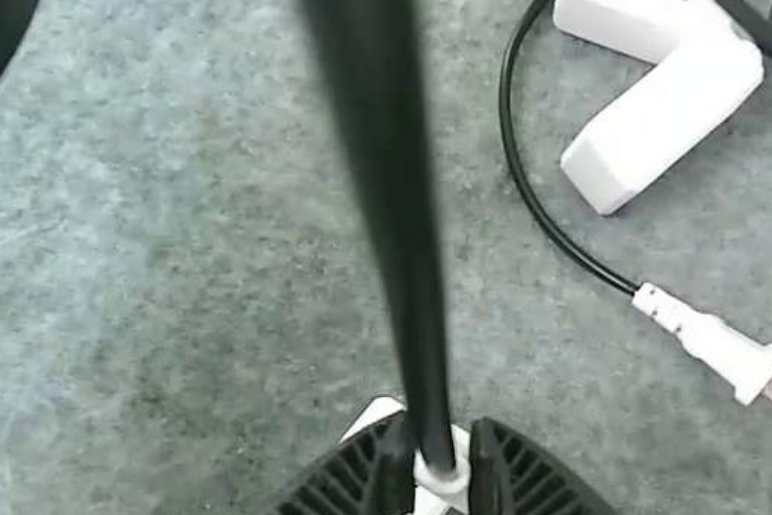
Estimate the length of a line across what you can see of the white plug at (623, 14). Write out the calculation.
Physical size ≈ 4.7 cm
Edge pixels: (555, 14), (725, 14)
Size in the image = 725 − 555 = 170 px
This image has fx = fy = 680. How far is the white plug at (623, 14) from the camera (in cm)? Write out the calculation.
Distance = focal length × physical size / size in the image = 680 × 4.7 / 170 = 18.8 cm
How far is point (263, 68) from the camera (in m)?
0.212
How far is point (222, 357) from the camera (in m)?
0.193
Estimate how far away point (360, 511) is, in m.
0.104
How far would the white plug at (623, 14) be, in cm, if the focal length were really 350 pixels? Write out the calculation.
Distance = focal length × physical size / size in the image = 350 × 4.7 / 170 = 9.7 cm
